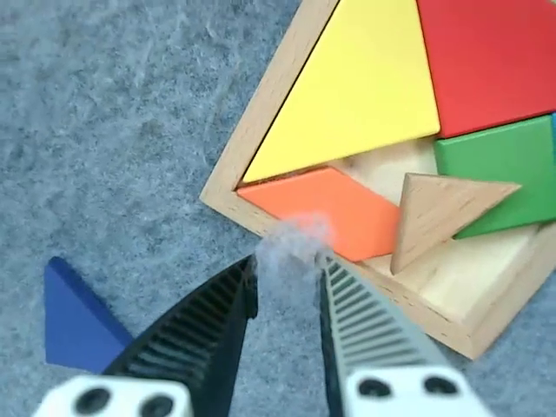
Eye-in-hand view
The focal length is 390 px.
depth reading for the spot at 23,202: 15.4 cm
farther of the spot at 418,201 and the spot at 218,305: The spot at 418,201
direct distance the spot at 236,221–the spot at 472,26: 9.6 cm
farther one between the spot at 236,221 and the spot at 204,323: The spot at 236,221
